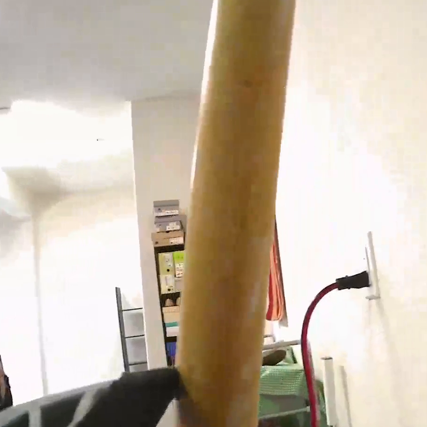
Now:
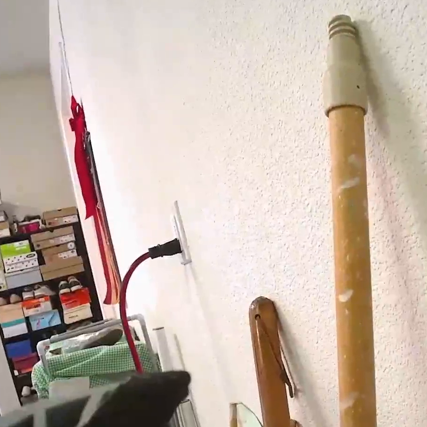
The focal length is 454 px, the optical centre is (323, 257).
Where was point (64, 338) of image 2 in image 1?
hidden
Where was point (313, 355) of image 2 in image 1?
out of view
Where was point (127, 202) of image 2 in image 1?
[305, 225]
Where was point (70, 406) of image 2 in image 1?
on the gripper
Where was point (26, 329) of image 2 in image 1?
hidden
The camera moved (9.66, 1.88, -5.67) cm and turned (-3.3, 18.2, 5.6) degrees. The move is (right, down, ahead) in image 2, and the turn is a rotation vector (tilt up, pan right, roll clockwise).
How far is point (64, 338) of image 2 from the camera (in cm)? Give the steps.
Match in image 1: hidden, so can't triangulate
Depth by eye ≈ 124.1 cm
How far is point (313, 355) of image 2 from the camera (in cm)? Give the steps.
Match in image 1: out of view, so can't triangulate
Depth by eye ≈ 48.4 cm
